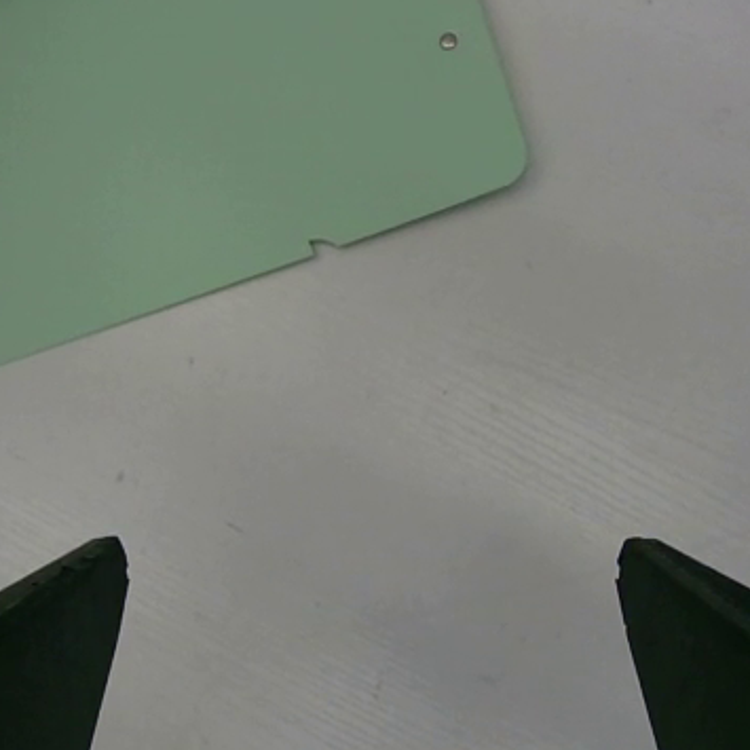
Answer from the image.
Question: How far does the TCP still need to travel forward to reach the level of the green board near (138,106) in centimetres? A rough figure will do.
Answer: Counting only the direction the gripper points, the green board is ahead of the jaw tips by 31 cm.

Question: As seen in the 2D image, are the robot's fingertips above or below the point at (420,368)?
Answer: The robot's fingertips appear below the point at (420,368) in the 2D image.

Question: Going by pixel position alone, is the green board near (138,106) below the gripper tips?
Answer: No.

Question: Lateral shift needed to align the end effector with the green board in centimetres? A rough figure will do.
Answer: With respect to the gripper tips, the lateral displacement of the green board is 11 cm left.

